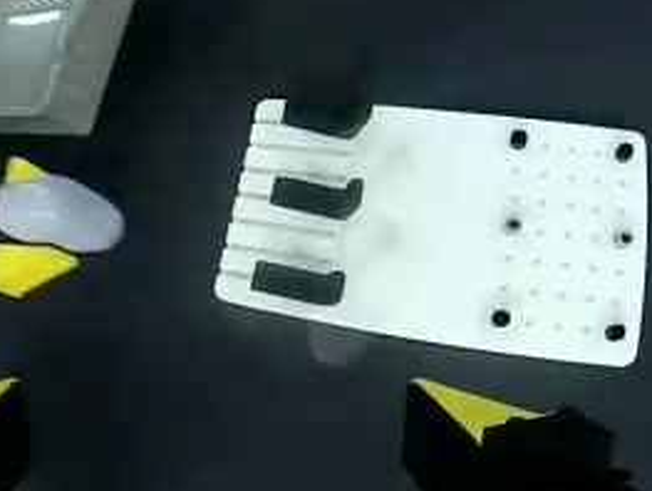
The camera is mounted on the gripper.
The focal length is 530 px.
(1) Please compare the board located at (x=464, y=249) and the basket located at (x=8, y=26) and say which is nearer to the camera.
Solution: board
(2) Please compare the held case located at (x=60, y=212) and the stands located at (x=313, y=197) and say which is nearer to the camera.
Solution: held case
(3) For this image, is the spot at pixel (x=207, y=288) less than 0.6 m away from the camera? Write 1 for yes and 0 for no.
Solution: 1
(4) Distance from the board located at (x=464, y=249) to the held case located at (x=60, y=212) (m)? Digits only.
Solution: 0.246
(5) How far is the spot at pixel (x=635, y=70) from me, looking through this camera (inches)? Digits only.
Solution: 13.1
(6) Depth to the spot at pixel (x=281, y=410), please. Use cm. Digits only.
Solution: 34.9
